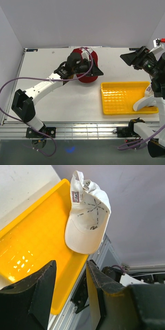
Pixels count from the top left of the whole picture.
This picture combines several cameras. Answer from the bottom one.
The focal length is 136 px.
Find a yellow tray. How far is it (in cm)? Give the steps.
Position in the image: (33, 240)
Endpoints: (20, 214), (75, 281)
Apparent span = √((75 − 20)² + (281 − 214)²) = 87 px
Actual span ≈ 24.4 cm
Depth = focal length × actual span / apparent span = 136 × 24.4 / 87 = 38.1 cm
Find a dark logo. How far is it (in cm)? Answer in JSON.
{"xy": [94, 227], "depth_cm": 51.8}
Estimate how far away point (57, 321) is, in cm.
42.1
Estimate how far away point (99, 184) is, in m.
0.54
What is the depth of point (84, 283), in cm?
51.8
